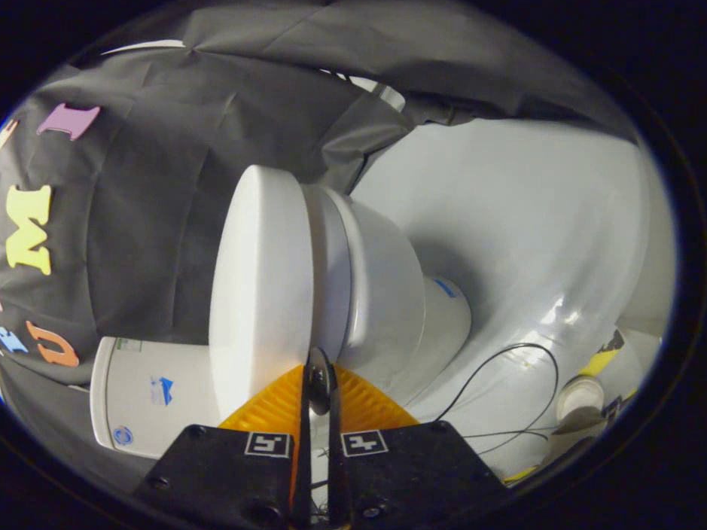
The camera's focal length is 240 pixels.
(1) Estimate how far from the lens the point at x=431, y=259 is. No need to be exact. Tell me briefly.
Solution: That's 55 centimetres.
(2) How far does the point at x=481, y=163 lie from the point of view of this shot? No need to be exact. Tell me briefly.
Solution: Approximately 47 centimetres.
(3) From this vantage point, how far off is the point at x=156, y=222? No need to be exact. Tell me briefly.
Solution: 68 centimetres or so.
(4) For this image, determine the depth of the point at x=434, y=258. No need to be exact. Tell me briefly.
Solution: Approximately 54 centimetres.
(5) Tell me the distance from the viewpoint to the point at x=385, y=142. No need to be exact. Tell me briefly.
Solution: Depth: 83 centimetres.
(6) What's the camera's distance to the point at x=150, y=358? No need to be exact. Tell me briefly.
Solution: 37 centimetres, roughly.
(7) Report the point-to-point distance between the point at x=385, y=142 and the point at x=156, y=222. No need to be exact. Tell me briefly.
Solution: Close to 96 centimetres.
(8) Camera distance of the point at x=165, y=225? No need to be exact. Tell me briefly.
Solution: Maybe 71 centimetres.
